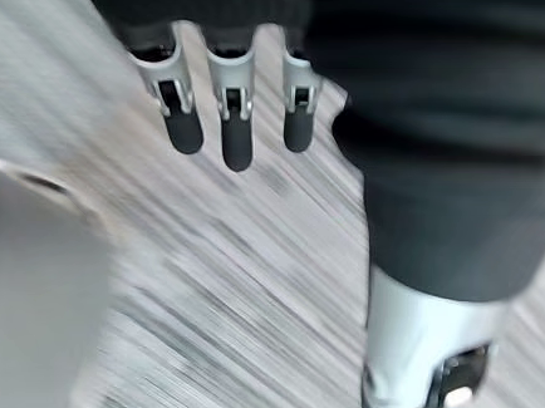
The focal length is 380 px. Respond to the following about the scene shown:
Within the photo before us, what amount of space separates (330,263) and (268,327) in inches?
5.32

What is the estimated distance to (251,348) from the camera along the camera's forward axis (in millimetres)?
524

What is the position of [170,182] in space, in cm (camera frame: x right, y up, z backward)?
(-13.5, 2.8, -50.9)

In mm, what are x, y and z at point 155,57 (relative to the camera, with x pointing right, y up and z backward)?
(-40, 50, -135)

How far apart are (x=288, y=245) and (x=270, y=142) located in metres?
0.153

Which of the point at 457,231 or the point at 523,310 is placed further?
the point at 523,310

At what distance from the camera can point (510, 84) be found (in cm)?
6.3

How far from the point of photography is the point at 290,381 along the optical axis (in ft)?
1.762

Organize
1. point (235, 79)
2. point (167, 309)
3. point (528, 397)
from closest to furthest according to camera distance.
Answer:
point (235, 79)
point (167, 309)
point (528, 397)

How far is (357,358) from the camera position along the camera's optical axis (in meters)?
0.577

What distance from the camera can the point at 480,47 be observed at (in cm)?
6.3

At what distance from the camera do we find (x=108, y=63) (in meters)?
0.498

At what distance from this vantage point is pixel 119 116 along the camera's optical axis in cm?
49.6

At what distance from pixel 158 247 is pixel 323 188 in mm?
256

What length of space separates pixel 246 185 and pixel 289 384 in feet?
0.971

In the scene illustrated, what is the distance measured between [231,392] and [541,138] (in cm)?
52.9

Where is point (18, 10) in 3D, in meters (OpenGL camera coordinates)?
(-0.302, 0.229, -0.470)

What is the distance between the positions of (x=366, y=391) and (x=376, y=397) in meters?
0.019

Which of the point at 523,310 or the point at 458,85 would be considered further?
the point at 523,310

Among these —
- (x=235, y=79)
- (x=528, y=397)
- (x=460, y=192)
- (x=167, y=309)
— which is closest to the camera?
(x=460, y=192)

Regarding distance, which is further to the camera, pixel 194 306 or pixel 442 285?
pixel 194 306

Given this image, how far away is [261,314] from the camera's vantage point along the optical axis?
0.533m

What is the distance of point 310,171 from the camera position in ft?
1.898
